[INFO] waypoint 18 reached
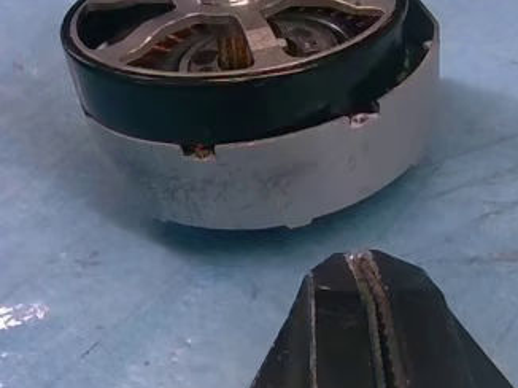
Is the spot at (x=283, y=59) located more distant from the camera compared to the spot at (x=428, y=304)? yep
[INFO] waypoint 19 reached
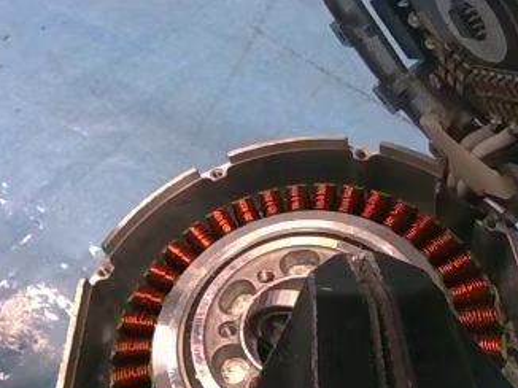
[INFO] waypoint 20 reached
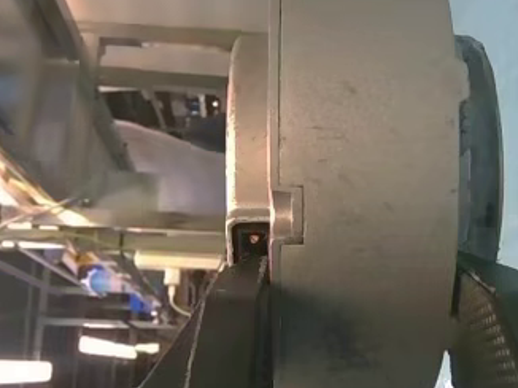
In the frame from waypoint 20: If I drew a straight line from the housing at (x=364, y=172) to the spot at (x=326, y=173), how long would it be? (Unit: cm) 0.5
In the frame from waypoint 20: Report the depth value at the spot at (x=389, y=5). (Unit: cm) 9.2
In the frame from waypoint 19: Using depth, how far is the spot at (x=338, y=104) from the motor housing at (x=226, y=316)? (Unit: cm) 9.6
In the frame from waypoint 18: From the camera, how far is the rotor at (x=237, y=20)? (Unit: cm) 14.5
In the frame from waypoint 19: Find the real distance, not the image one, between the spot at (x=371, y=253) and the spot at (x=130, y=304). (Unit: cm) 6.5
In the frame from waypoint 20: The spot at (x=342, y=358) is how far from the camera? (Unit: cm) 9.2
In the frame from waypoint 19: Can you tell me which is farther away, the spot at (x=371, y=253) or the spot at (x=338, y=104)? spot at (x=338, y=104)
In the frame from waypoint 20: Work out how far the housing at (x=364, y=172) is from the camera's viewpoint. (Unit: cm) 8.5
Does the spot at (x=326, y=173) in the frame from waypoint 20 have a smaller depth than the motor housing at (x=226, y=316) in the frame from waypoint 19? yep
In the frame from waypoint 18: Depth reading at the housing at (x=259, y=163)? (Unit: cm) 13.7
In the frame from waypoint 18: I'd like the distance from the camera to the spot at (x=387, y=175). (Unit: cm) 14.8
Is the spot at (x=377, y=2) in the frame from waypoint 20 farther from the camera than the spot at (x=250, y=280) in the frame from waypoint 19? nope
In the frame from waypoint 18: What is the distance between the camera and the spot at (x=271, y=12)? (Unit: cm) 14.2
